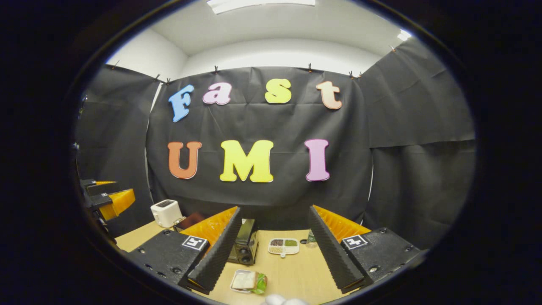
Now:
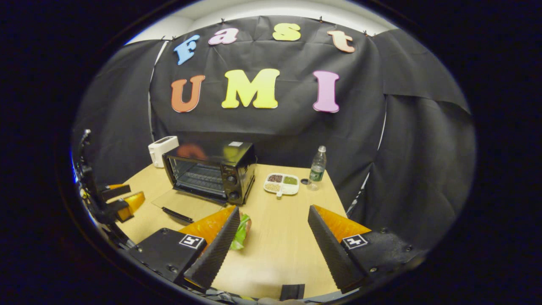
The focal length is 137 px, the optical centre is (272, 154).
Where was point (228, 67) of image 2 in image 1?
[224, 136]
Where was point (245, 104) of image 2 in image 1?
[243, 178]
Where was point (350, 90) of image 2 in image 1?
[339, 152]
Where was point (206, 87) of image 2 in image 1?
[204, 156]
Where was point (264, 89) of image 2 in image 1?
[260, 163]
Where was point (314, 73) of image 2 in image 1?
[305, 143]
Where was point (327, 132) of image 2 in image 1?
[320, 197]
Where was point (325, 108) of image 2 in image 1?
[317, 178]
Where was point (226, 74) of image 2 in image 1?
[222, 144]
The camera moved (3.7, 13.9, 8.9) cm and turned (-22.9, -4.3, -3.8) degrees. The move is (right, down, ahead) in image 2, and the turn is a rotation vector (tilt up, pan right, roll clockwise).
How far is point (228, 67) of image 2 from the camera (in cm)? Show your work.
In image 1: (224, 136)
Lens distortion: too large to triangulate
Estimated depth ~ 64.0 cm
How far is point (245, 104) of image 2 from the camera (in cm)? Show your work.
In image 1: (243, 178)
Lens distortion: too large to triangulate
Estimated depth ~ 70.9 cm
